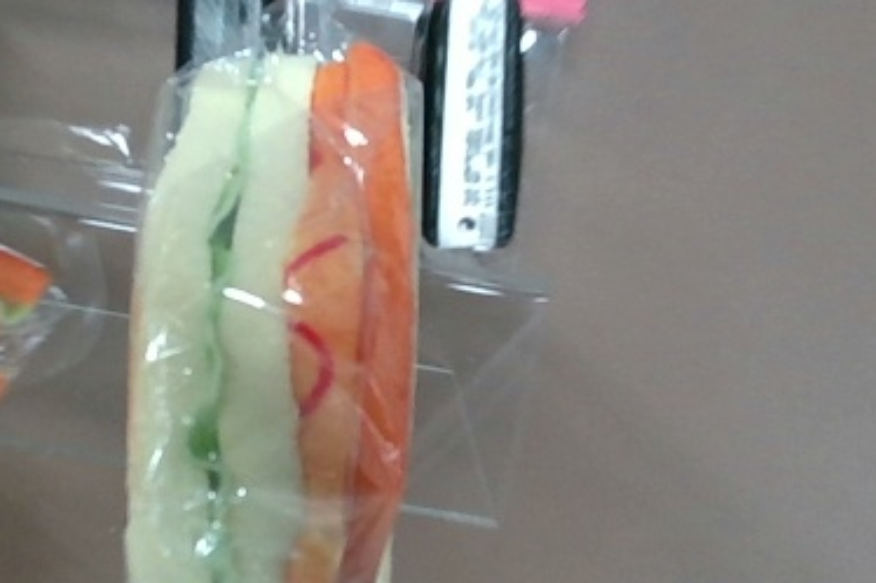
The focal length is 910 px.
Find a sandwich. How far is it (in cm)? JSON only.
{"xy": [265, 429], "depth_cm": 12.4}
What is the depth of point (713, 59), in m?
0.39
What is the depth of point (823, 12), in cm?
38.6
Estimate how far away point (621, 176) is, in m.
0.40
